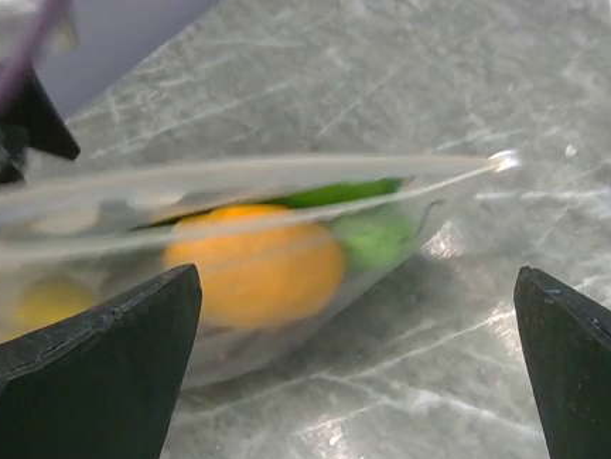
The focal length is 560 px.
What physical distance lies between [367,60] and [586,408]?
368mm

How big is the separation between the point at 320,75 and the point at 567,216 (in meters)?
0.22

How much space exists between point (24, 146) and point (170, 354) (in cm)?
17.3

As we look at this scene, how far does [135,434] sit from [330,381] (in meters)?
0.24

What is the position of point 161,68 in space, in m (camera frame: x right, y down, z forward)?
(-0.127, -0.144, 0.512)

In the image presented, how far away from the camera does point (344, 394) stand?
0.34 m

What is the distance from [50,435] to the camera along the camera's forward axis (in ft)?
0.29

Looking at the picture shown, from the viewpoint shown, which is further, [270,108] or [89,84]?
[89,84]

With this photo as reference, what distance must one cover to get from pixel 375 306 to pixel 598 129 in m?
0.18

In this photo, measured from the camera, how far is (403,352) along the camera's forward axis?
33.3 centimetres

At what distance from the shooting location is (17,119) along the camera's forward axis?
0.37 metres

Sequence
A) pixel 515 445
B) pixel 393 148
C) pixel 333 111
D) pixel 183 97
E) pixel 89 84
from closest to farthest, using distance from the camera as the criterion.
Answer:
pixel 515 445 < pixel 393 148 < pixel 333 111 < pixel 183 97 < pixel 89 84

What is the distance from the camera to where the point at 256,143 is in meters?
0.44

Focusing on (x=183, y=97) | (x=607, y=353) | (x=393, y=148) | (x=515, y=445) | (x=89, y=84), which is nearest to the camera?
(x=607, y=353)

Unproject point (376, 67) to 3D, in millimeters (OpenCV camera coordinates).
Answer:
(55, -124, 419)

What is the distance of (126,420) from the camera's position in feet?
0.38

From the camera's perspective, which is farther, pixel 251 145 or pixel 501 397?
pixel 251 145

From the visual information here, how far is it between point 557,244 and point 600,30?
160 millimetres

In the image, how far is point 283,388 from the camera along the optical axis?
356 mm

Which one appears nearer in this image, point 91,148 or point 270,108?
point 270,108

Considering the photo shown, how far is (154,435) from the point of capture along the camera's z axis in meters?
0.13

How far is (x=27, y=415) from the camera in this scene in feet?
0.28

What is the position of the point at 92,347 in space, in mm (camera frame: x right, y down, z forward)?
(-36, 20, 101)
